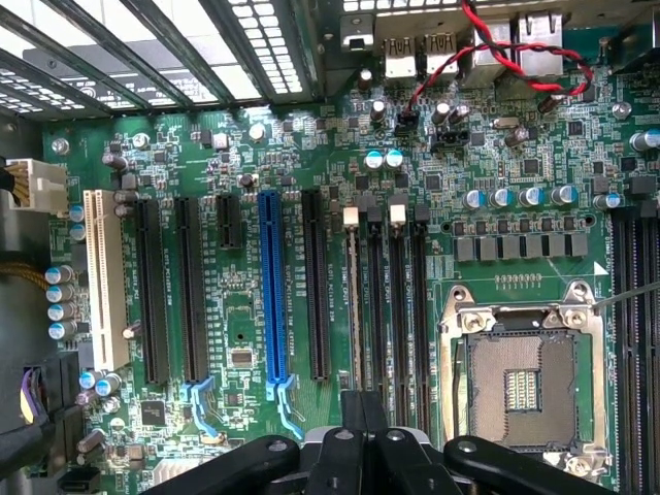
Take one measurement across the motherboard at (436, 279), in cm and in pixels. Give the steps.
Real span ≈ 28.1 cm
Endpoints: (61, 283), (652, 277)
Apparent span = √((652 − 61)² + (283 − 277)²) = 591 px
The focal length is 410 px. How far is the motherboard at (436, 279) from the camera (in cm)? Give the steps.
Depth = focal length × real span ÷ apparent span = 410 × 28.1 ÷ 591 = 19.5 cm
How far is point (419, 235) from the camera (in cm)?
18.8
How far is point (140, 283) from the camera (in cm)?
19.4
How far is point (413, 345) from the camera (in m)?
0.19
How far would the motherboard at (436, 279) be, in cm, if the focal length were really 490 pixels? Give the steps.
Depth = focal length × real span ÷ apparent span = 490 × 28.1 ÷ 591 = 23.3 cm
